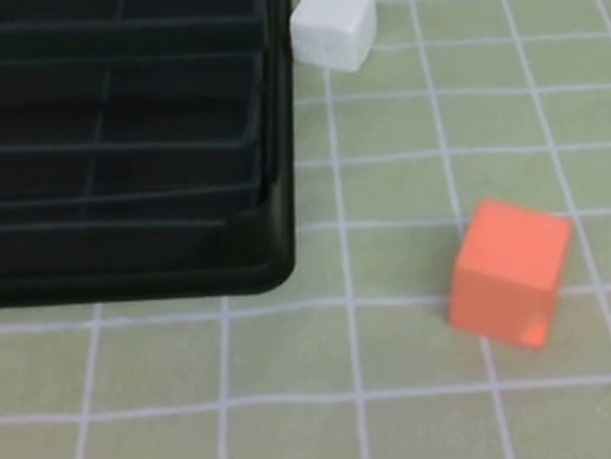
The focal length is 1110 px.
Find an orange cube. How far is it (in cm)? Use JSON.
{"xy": [513, 269], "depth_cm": 38.5}
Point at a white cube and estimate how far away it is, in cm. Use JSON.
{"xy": [333, 24], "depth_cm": 50.7}
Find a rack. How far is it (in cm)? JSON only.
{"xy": [41, 92], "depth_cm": 47.7}
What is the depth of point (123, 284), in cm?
40.8
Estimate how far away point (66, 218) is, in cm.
41.5
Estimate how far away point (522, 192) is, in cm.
45.4
